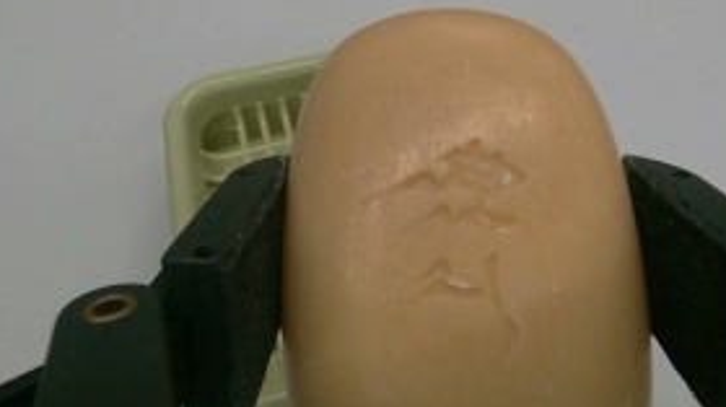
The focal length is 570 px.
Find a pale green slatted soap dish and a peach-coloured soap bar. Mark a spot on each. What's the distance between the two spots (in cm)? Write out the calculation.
Pale green slatted soap dish: pixel (229, 120), depth: about 21.7 cm
Peach-coloured soap bar: pixel (468, 320), depth: about 7.3 cm
Difference in the image plane: about 8.3 cm
Depth difference = 21.7 - 7.3 = 14.4 cm
Distance = sqrt(difference in the image plane^2 + depth difference^2) = sqrt(8.3^2 + 14.4^2) = 16.6 cm
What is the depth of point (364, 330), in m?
0.074
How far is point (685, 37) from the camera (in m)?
0.276
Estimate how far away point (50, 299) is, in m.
0.197
